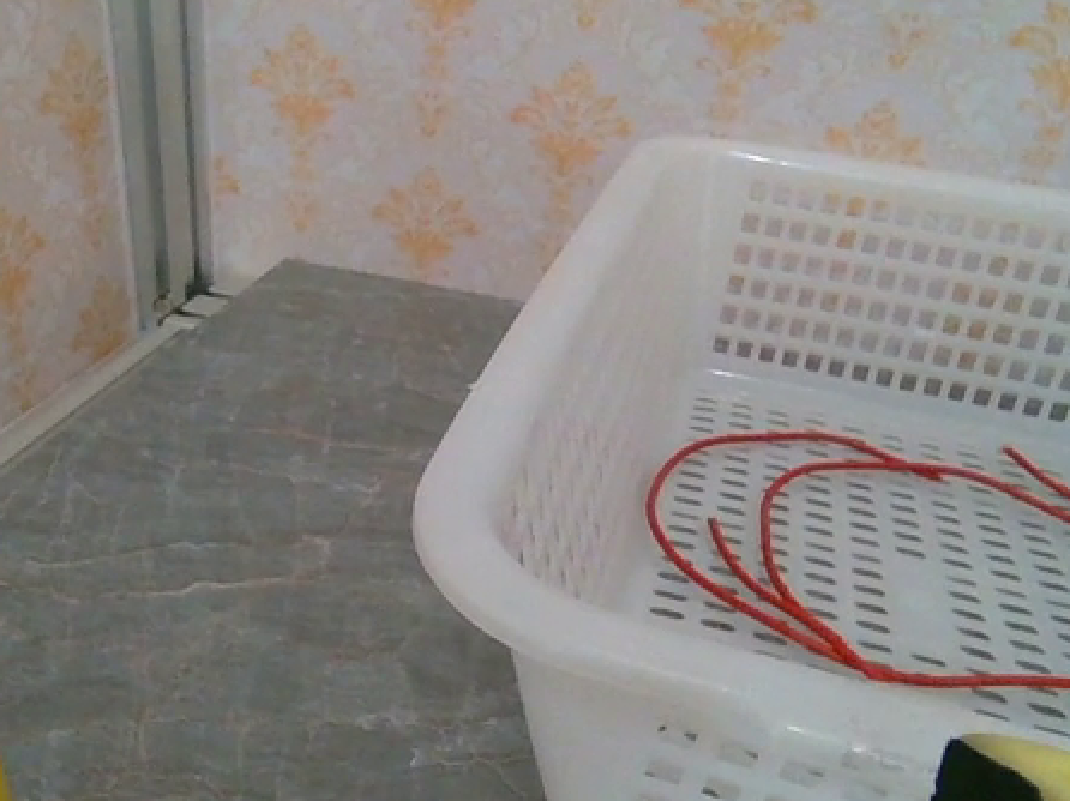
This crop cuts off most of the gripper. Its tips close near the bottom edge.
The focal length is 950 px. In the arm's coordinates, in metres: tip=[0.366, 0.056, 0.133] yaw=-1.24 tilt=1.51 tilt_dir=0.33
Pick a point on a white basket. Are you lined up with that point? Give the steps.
White basket: pixel (939, 317)
Going straight down, the gripper lands: below the image
Offset right in the image: about 0.213 m
Offset up in the image: about 0.321 m
Image right, in the arm's axes = (cos(yaw), sin(yaw)) = (cos(-1.24), sin(-1.24)) = (0.325, -0.946)
Image up, in the arm's axes = (-sin(yaw), cos(yaw)) = (0.946, 0.325)
Move = offset right * image right + offset up * image up = 0.213 * (0.325, -0.946) + 0.321 * (0.946, 0.325) = (0.373, -0.097) m
Goal = tip + move = (0.366, 0.056) + (0.373, -0.097) = (0.739, -0.041) m
Distance to move = sqrt(0.373^2 + (-0.097)^2) = 0.385 m
Lined up (within 0.02 m)? 0.385 >= 0.02, so no
